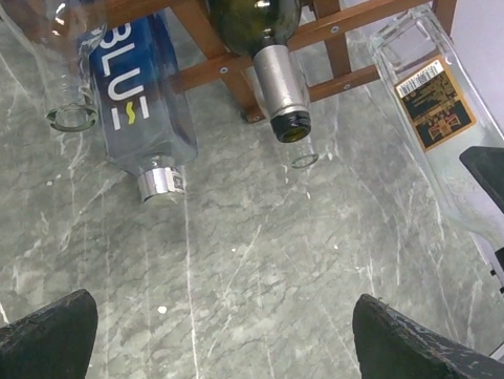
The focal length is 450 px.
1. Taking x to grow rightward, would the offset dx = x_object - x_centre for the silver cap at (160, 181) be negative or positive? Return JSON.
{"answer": "negative"}
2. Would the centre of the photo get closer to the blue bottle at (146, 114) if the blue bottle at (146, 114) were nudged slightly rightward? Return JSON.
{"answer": "yes"}
